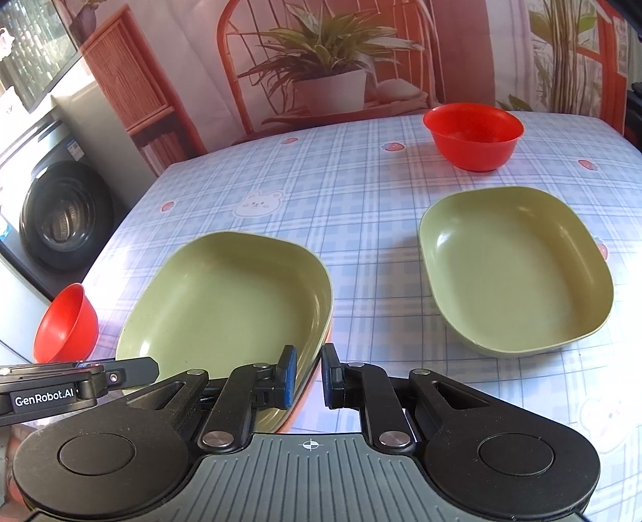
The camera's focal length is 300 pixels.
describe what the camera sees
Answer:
A black gripper is over a table with a checked cloth holding green plates and red bowls, with a plant-print backdrop and a washing machine behind.
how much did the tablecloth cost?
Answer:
Can't tell from a photo
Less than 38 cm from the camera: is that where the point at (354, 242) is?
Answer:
yep
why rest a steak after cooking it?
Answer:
So the juices redistribute
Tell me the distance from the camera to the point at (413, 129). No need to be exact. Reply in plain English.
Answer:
From the lens, the point at (413, 129) is about 39 cm away.
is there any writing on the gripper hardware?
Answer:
Yes, on the left side
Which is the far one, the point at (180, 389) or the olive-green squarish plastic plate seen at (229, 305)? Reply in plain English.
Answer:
Seen from the camera, of the point at (180, 389) and the olive-green squarish plastic plate seen at (229, 305) the further one is the olive-green squarish plastic plate seen at (229, 305).
